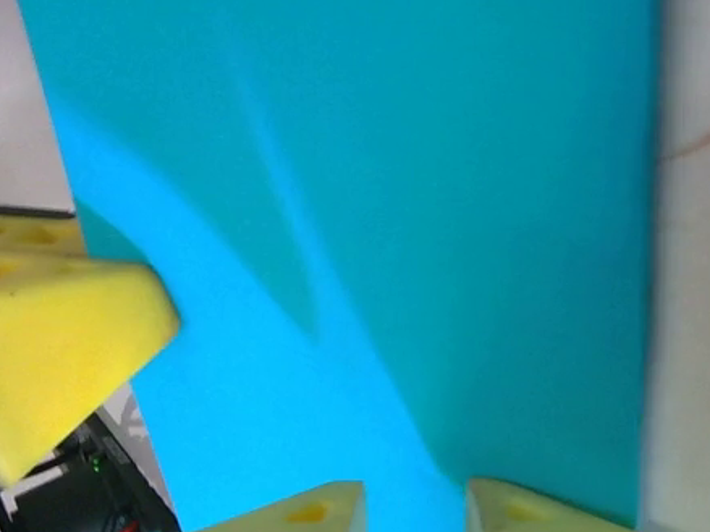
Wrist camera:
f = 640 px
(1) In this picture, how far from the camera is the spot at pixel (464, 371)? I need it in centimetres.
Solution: The depth is 9cm.
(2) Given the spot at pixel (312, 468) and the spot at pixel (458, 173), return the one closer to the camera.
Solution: The spot at pixel (458, 173), I think.
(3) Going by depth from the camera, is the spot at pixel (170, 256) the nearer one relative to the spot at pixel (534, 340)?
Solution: No.
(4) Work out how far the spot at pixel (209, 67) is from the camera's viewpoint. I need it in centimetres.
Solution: Maybe 9cm.
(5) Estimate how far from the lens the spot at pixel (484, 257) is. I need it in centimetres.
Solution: Depth: 8cm.
